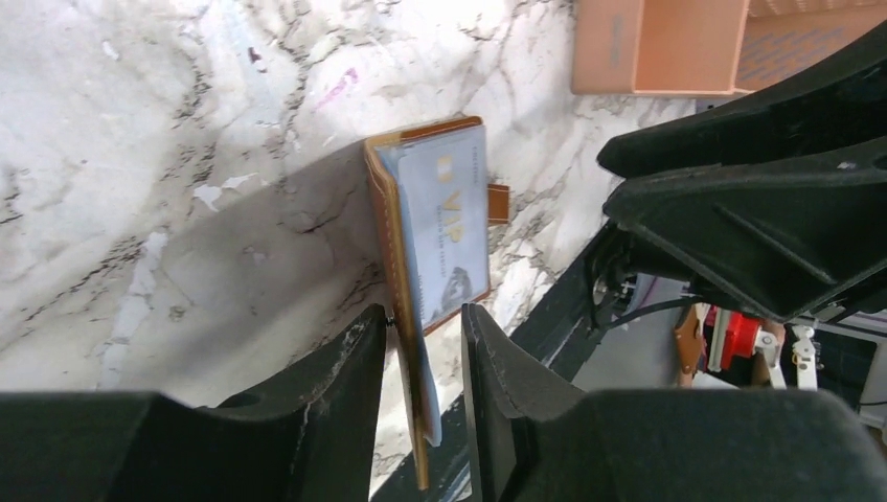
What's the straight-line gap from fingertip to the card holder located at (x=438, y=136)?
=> 8.8 cm
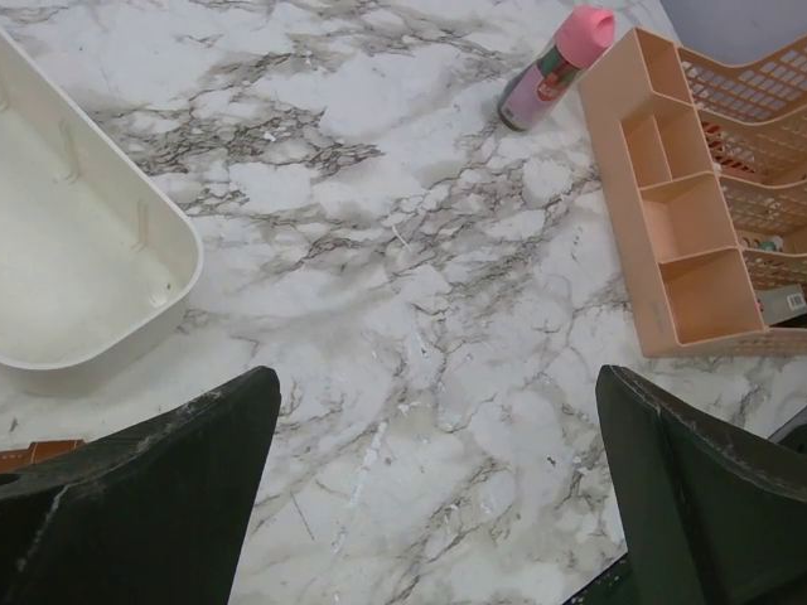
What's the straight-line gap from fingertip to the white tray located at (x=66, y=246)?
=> 28.3 cm
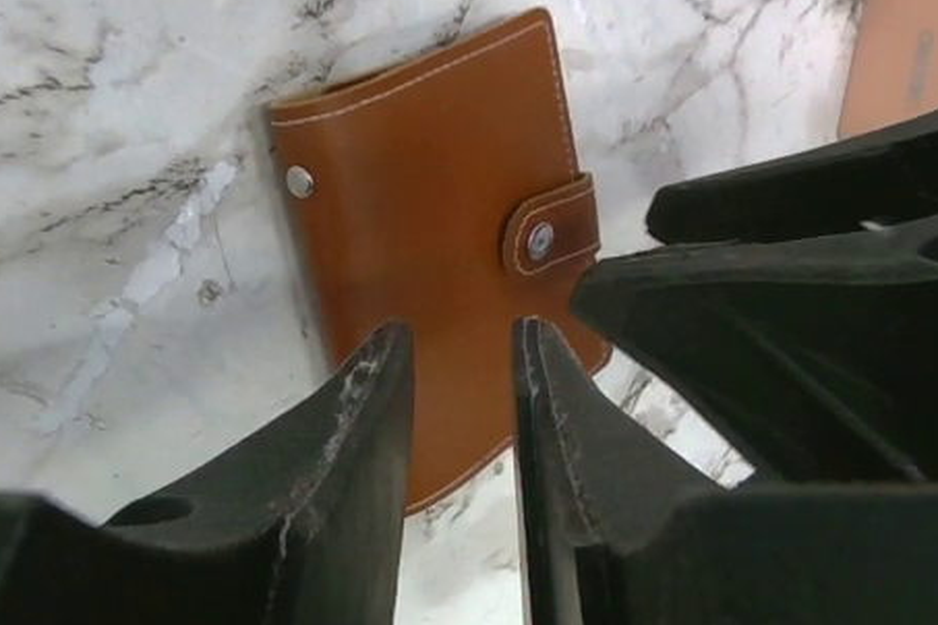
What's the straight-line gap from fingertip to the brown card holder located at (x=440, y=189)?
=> 6.4 cm
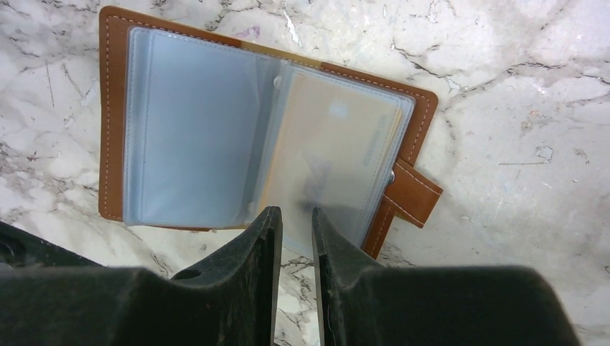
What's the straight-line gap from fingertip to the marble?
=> 11.5 cm
